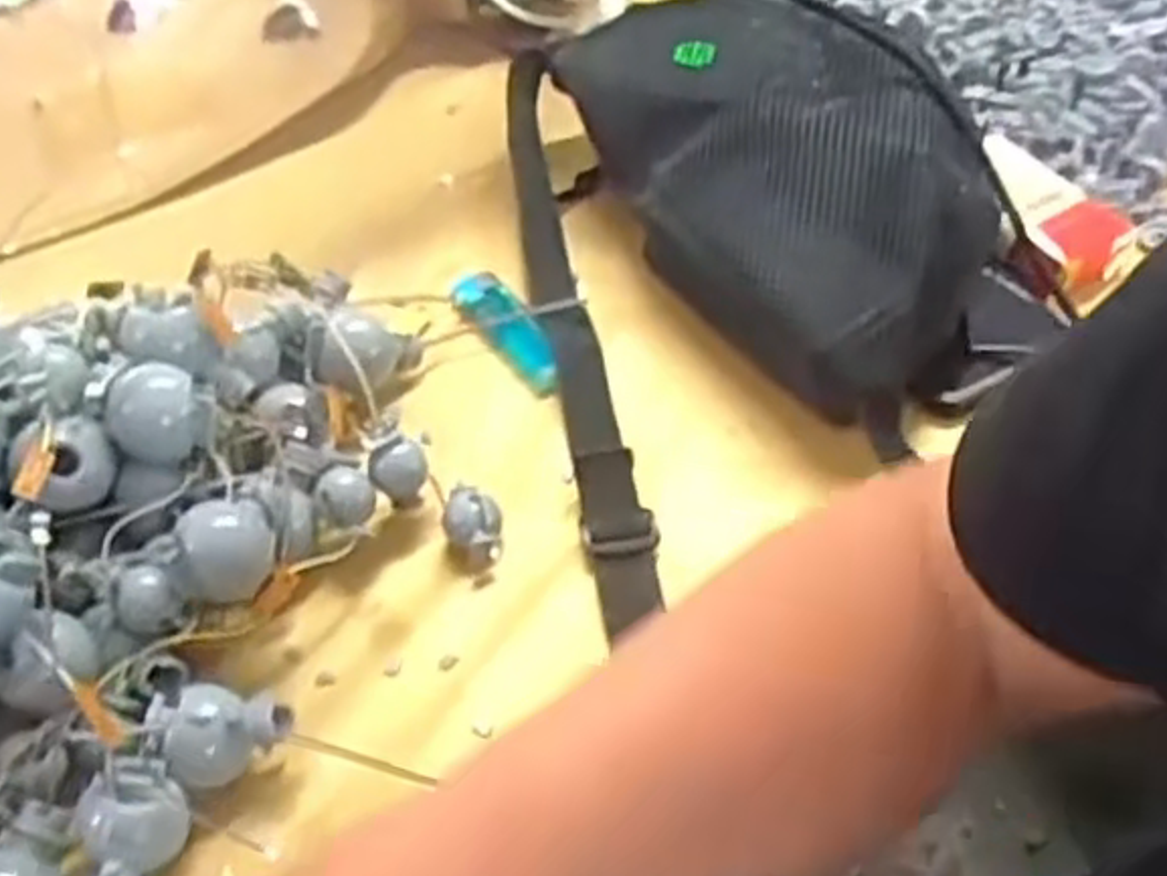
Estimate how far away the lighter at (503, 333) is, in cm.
59.1
